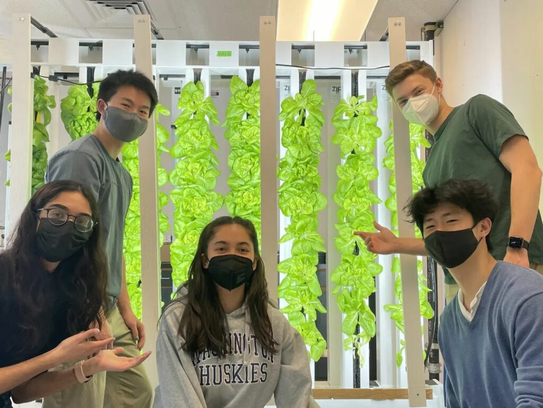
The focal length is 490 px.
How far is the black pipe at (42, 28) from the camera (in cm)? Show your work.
Edges: (30, 18), (57, 37)
Physical size ≈ 16.9 cm
Size in the image = sqrt((57 - 30)^2 + (37 - 18)^2) = 33 px
Depth = focal length * physical size / size in the image = 490 * 16.9 / 33 = 250.9 cm
